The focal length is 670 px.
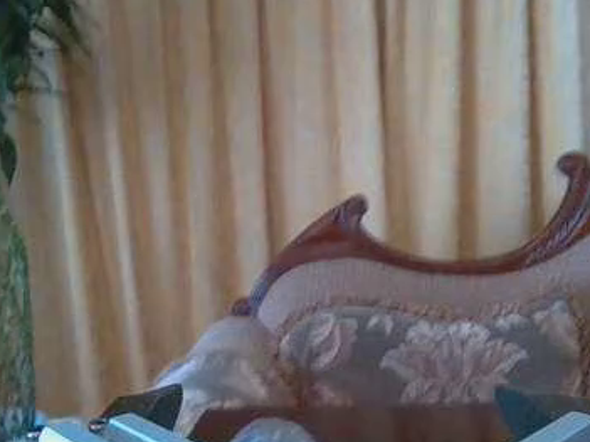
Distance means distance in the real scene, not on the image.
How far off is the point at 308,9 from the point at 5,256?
121.5cm

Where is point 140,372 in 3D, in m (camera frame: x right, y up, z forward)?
(-0.551, -0.542, 2.356)

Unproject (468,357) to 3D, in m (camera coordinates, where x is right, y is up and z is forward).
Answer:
(0.382, -0.301, 1.442)

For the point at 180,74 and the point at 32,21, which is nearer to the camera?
the point at 32,21

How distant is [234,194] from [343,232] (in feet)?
2.21

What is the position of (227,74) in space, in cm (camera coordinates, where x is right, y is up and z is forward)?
(-22.4, 48.9, 224.4)

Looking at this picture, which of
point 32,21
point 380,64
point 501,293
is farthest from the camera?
point 380,64

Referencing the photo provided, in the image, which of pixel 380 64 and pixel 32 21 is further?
pixel 380 64

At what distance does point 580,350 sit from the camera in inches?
57.52

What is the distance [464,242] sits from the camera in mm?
2226

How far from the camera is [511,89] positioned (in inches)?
83.61

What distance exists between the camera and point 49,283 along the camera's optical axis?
2373 mm

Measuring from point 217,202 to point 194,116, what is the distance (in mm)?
302

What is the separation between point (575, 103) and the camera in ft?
6.83

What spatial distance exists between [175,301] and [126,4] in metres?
1.03

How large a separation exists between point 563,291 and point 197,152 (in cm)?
128.8

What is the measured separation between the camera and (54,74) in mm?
2290

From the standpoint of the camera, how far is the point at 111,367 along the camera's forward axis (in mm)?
2379

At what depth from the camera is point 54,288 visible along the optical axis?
2369 mm

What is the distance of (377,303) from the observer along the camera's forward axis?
5.051 feet

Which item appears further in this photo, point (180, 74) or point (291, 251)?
point (180, 74)

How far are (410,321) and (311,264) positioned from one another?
333mm

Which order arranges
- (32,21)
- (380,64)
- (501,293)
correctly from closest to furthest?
1. (501,293)
2. (32,21)
3. (380,64)
